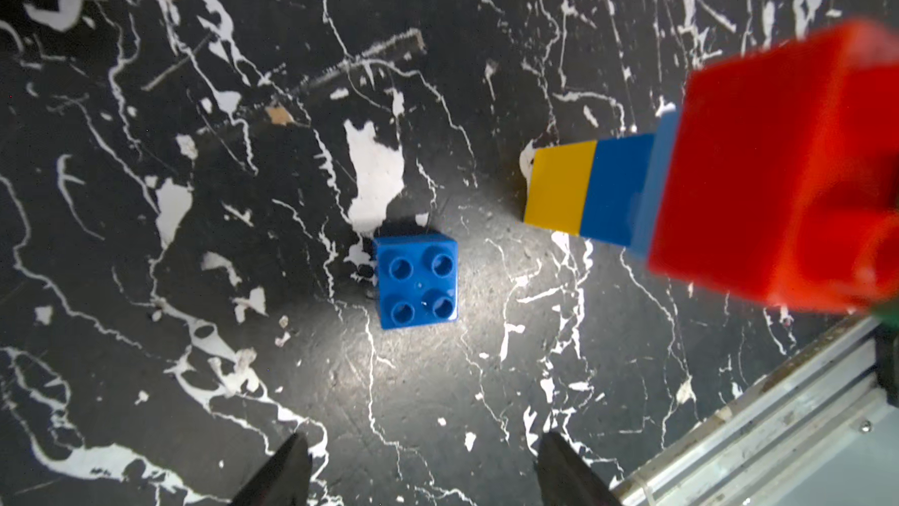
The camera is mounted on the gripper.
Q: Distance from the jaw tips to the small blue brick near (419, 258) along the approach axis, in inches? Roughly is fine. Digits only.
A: 2
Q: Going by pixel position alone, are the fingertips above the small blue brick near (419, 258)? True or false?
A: false
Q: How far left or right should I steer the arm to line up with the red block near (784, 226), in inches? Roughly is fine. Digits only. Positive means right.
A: 2
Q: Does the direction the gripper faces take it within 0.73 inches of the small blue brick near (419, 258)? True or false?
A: false
